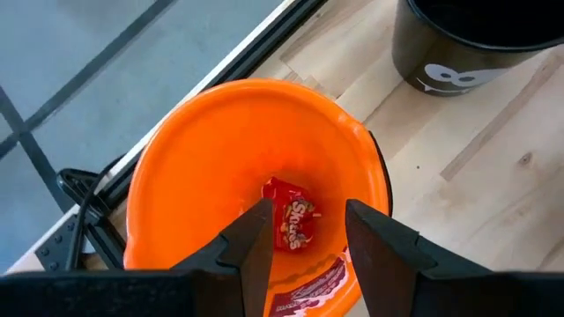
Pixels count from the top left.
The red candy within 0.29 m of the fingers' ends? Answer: yes
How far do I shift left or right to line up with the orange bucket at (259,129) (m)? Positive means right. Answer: -0.032
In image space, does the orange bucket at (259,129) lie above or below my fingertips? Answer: above
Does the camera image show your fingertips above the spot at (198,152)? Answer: no
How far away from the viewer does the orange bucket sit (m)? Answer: 0.240
